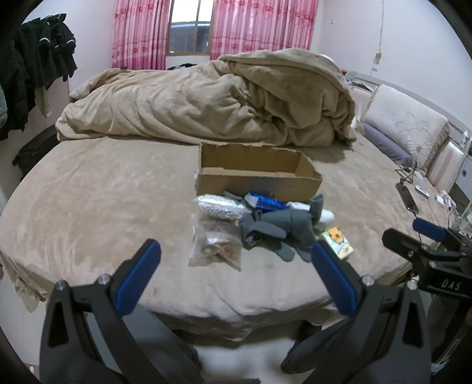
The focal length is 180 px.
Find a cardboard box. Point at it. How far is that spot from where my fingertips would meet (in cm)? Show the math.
Where the fingertips would meet: pixel (234, 238), depth ≈ 13.1 cm
Cardboard box: pixel (279, 177), depth ≈ 32.6 cm
Ahead = object depth - fingertip depth = 32.6 - 13.1 = 19.5 cm
Right of the fingertips ≈ 8.3 cm
Down from the fingertips ≈ -5.9 cm
Total distance = √(ahead² + right² + down²) = √(19.5² + 8.3² + (-5.9)²) = 22.0 cm
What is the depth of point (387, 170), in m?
0.647
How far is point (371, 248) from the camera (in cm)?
30.1
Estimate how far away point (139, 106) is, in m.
0.487
